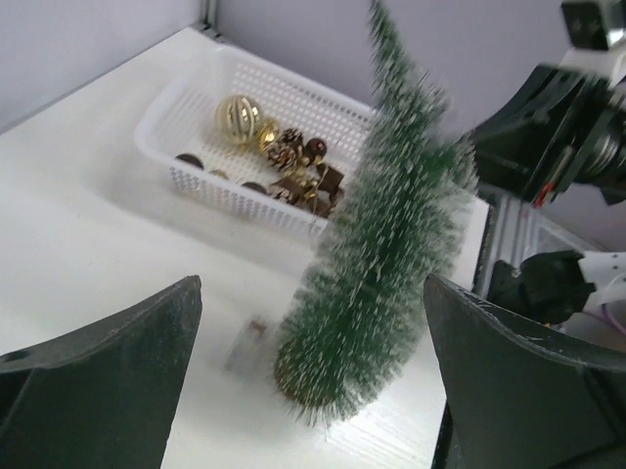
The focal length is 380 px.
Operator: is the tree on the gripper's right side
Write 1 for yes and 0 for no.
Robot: 1
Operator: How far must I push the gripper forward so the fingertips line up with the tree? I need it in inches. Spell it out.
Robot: Two inches.
